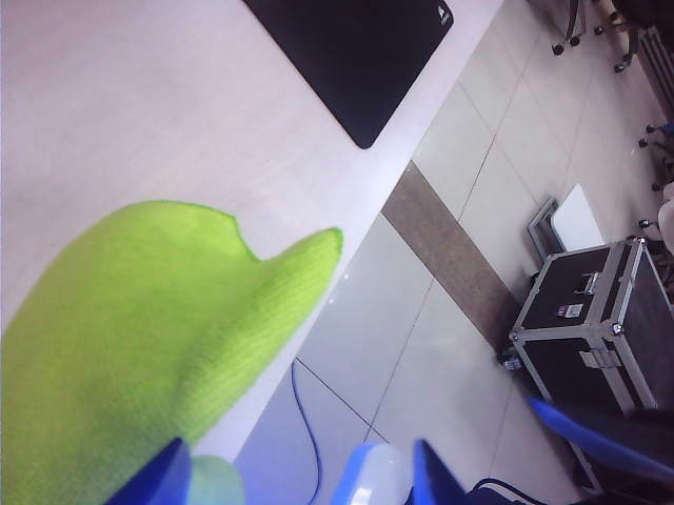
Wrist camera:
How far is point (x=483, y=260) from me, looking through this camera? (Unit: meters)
Somewhere near 2.156 meters.
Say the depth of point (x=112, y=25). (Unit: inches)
Point (x=112, y=25) sits about 13.1 inches away.
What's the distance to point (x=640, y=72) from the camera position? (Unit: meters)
4.612 meters or so.
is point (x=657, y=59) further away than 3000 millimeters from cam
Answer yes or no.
yes
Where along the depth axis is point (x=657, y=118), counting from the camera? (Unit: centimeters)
About 478.8 centimeters from the camera.
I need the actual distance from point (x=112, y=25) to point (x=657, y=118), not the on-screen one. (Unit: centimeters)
About 565.5 centimeters, straight-line.
